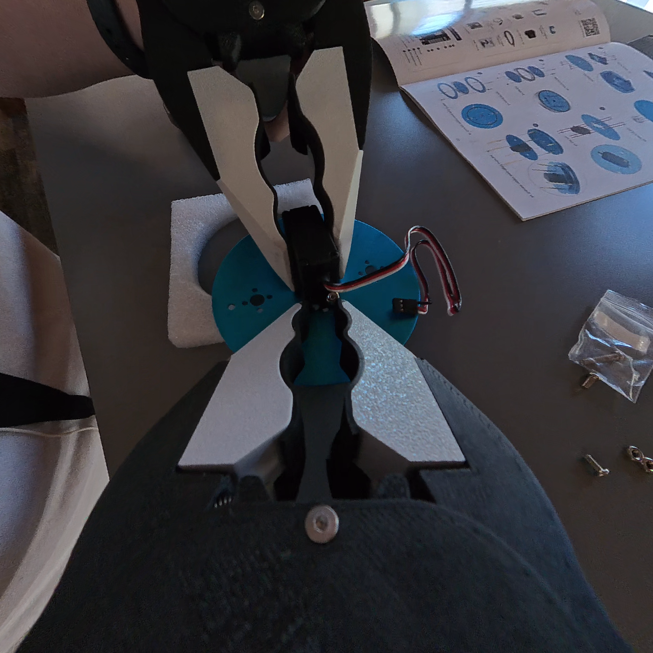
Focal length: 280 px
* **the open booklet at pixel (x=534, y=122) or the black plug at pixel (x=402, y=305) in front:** the black plug
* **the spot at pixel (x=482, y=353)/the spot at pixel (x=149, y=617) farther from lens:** the spot at pixel (x=482, y=353)
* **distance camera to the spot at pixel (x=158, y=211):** 22.0 cm
